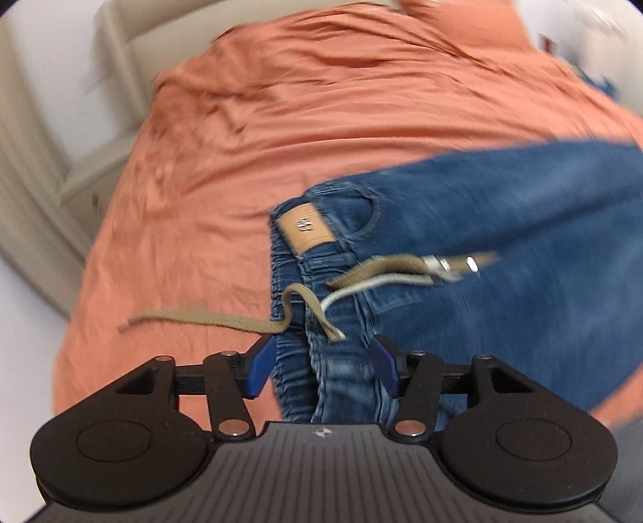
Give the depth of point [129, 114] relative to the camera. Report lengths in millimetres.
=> 1010 millimetres
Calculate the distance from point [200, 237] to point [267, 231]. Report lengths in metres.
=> 0.091 metres
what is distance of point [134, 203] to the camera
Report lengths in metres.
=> 0.469 metres
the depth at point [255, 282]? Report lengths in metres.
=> 0.321 metres
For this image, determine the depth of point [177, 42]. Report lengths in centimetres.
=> 78.4 centimetres
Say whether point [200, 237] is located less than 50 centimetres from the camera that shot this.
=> Yes
